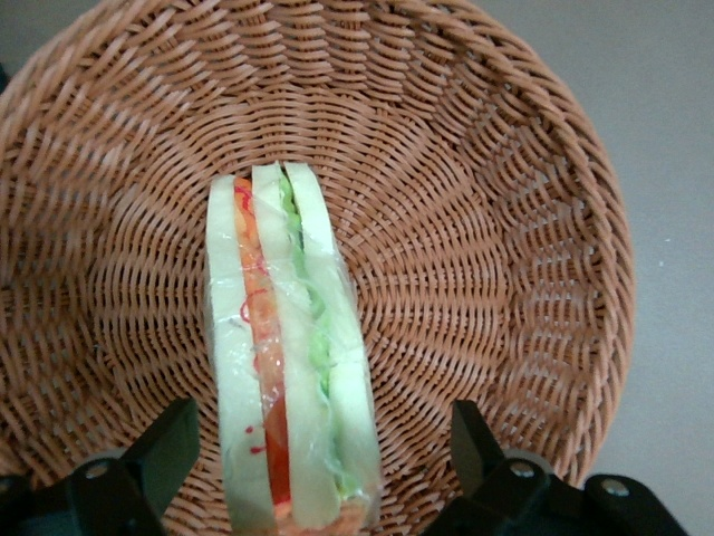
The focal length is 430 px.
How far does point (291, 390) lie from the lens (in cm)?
13.0

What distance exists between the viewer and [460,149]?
223 millimetres

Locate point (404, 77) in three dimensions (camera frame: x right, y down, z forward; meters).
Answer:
(0.021, -0.094, 0.207)

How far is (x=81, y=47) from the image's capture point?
0.561 ft

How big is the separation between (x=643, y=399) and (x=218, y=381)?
0.25 meters

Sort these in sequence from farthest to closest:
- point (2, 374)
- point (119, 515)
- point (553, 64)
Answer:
point (553, 64) → point (2, 374) → point (119, 515)

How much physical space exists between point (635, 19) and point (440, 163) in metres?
0.15

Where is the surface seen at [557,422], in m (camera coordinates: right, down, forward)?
(0.091, 0.069, 0.199)

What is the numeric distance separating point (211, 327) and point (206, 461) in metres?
0.10

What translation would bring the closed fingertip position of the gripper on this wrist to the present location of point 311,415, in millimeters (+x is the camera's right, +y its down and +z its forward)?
(-2, -11, -37)

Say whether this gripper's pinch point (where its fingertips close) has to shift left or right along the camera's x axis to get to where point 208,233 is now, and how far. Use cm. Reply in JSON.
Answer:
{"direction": "left", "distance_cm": 4.8}

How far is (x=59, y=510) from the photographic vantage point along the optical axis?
98 mm

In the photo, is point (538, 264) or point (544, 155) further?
point (538, 264)

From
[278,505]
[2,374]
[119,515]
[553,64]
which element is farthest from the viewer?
[553,64]

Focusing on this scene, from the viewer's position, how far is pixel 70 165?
0.20 meters

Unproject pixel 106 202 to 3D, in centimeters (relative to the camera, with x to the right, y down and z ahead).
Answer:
(-12.8, -3.6, 21.7)

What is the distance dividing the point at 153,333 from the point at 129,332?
0.01 m

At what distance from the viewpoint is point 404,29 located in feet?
0.61

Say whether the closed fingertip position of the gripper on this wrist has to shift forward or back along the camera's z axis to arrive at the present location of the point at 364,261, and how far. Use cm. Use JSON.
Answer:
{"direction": "forward", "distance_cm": 6.2}

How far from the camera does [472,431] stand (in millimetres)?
126

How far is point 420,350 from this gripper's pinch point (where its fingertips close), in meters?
0.08

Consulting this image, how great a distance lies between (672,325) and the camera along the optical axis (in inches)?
9.96

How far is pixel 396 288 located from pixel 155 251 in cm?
12.4

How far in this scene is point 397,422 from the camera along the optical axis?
229 mm

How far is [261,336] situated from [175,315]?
0.332 ft

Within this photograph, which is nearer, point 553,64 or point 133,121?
point 133,121

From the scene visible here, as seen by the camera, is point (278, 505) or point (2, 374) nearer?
point (278, 505)
